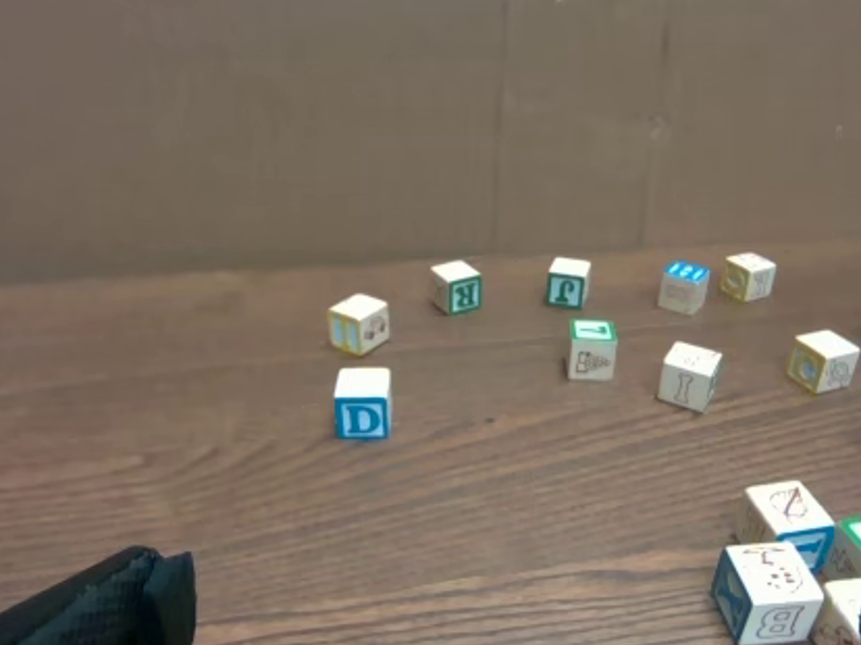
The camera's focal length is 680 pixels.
If the arm adds an item to the left end of the row formed by the pale cube seen at (693,365) and the white-and-blue cube seen at (364,381), which one does it go next to, the pale cube seen at (693,365) or the white-and-blue cube seen at (364,381)?
=> the white-and-blue cube
Suppose a hand passes sideways just in front of the lens, blocking the pale cube seen at (693,365) later than the white-and-blue cube seen at (364,381). From which side, right or left, did it enter?
=> left
